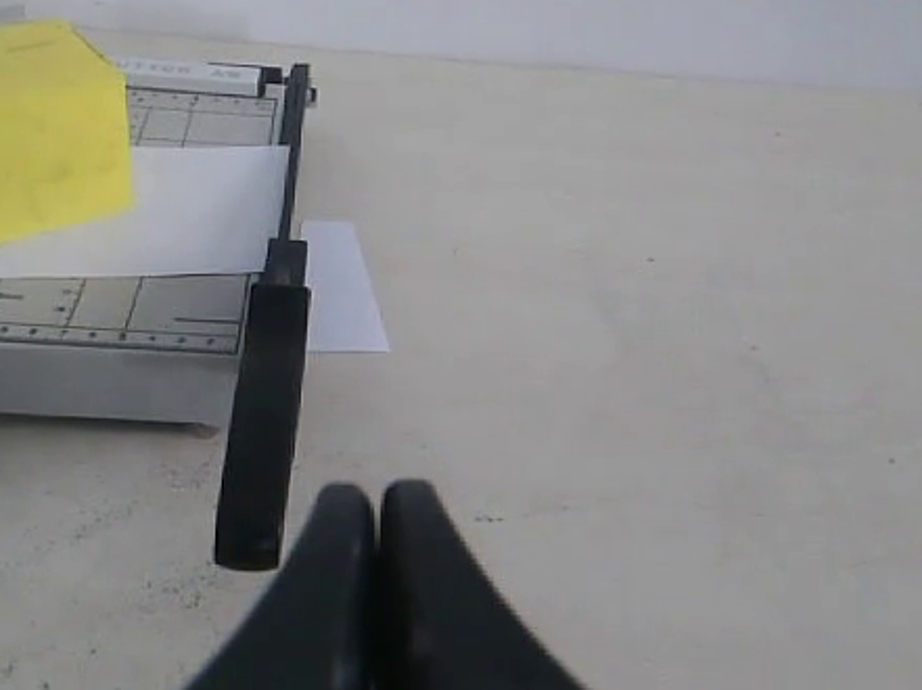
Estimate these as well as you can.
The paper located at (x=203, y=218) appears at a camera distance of 42.9cm.
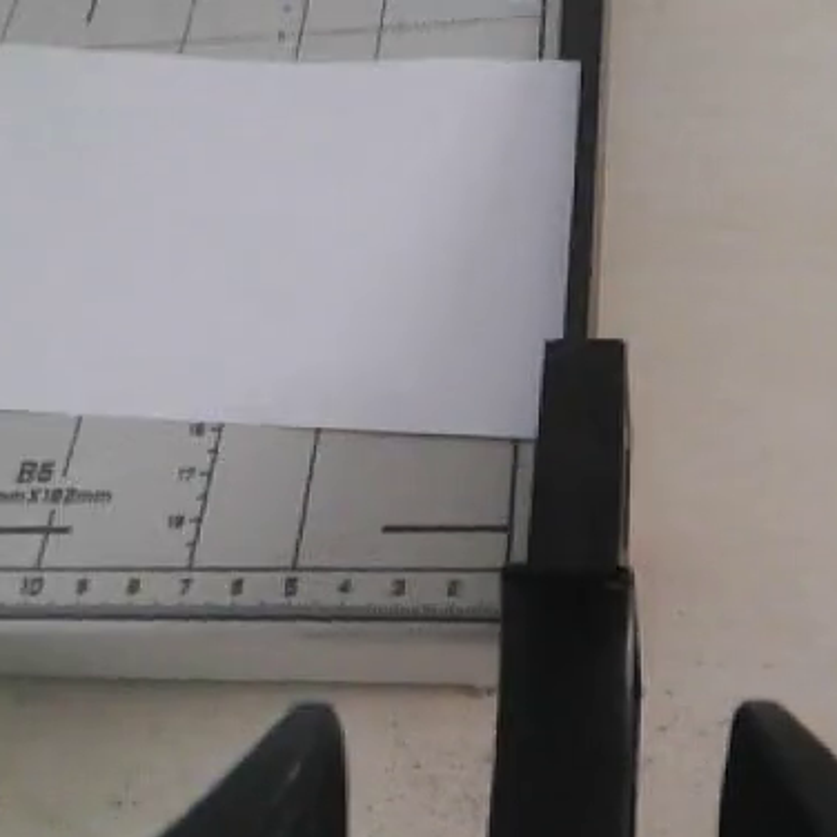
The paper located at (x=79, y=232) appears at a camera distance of 25.2cm.
